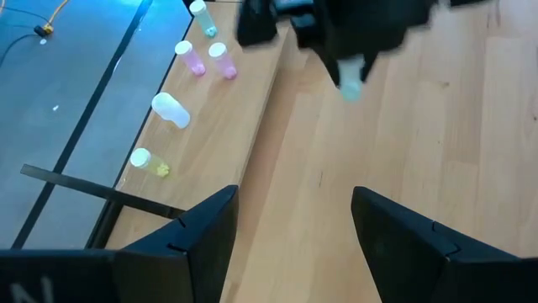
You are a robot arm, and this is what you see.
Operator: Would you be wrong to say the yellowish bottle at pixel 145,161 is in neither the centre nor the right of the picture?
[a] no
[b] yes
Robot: a
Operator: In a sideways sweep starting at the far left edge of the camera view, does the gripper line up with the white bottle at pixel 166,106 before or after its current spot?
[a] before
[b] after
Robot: a
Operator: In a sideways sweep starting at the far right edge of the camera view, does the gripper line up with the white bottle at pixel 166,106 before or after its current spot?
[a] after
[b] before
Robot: a
